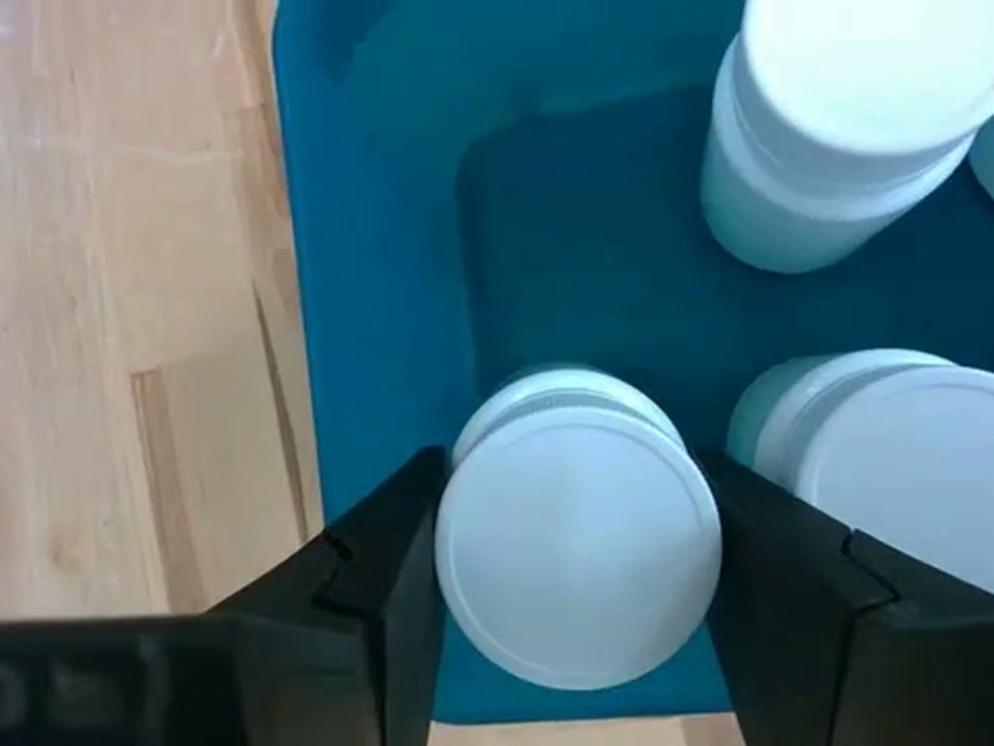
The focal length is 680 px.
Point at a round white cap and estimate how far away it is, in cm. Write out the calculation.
Location: (578, 519)
Opposite edges: (437, 549), (719, 549)
Apparent size = 719 - 437 = 282 px
Physical size ≈ 3.5 cm
Depth = focal length × physical size / apparent size = 680 × 3.5 / 282 = 8.4 cm
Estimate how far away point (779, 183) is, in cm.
10.5
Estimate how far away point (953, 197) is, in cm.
15.0
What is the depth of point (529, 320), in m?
0.168
